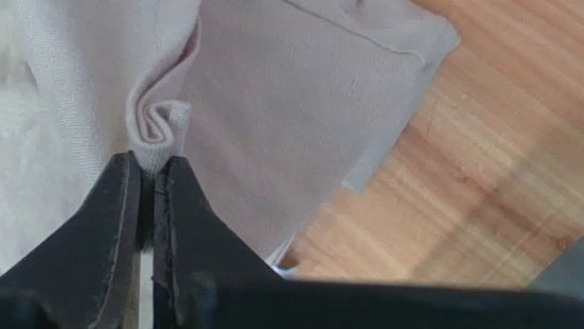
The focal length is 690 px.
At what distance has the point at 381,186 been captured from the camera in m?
0.331

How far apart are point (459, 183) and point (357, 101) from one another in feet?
0.210

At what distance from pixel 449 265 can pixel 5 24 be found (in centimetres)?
23.2

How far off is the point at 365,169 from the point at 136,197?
0.213 meters

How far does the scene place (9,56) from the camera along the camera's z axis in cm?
28.6

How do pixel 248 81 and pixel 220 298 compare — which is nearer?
pixel 220 298

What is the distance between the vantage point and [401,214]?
336 mm

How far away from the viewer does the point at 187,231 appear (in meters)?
0.099

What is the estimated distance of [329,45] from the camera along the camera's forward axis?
30.1 centimetres

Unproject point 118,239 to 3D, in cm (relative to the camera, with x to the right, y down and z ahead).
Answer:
(-2.4, 1.1, 9.4)

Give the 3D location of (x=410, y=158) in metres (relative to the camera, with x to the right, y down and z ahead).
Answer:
(0.052, -0.004, 0.329)

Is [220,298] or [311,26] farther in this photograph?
[311,26]

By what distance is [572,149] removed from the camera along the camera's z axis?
0.338 metres

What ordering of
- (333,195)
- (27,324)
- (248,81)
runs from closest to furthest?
1. (27,324)
2. (248,81)
3. (333,195)

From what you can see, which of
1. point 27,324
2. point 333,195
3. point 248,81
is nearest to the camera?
point 27,324

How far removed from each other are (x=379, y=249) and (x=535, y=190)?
7.4cm

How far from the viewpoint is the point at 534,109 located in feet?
1.084

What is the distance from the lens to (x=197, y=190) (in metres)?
0.118

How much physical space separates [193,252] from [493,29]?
0.846 ft

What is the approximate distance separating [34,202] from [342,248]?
0.145m

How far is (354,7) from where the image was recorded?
300 mm

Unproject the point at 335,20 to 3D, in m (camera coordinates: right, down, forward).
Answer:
(0.018, -0.062, 0.299)
